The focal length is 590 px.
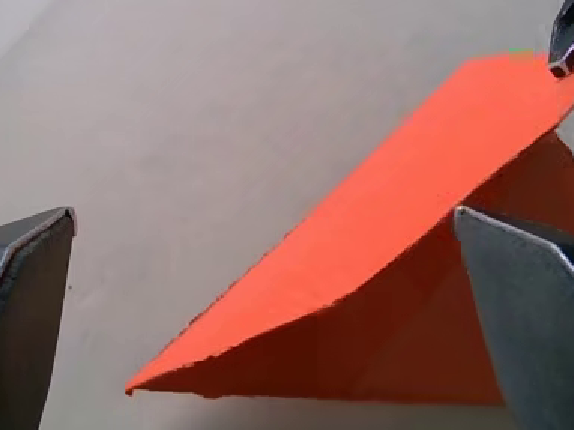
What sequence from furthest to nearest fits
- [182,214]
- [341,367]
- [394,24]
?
[394,24] → [182,214] → [341,367]

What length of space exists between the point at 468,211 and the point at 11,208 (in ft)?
0.409

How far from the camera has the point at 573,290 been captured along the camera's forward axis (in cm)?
7.4

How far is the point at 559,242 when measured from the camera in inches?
3.15

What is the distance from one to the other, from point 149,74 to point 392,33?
0.322 ft

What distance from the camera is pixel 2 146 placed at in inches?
6.85

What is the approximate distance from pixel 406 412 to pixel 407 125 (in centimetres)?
9.4

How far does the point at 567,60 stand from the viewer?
14.8 cm

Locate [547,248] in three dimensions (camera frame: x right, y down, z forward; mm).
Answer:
(33, 4, 80)

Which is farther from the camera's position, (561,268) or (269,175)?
(269,175)

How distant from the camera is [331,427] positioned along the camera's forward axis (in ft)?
0.485

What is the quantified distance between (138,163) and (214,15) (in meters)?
0.076

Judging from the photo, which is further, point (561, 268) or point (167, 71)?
point (167, 71)

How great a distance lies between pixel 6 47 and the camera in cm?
19.7

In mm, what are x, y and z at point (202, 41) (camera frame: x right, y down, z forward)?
(-31, -64, 215)

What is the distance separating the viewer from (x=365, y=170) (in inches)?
7.35

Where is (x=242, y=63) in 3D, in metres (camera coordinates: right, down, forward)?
(-0.016, -0.055, 0.212)

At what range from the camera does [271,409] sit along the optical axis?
14.8 cm

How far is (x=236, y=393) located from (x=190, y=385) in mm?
13

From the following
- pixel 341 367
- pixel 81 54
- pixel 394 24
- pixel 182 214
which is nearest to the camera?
pixel 341 367

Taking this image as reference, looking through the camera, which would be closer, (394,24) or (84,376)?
(84,376)

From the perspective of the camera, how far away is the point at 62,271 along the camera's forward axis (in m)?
0.091

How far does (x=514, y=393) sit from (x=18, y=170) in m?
0.144
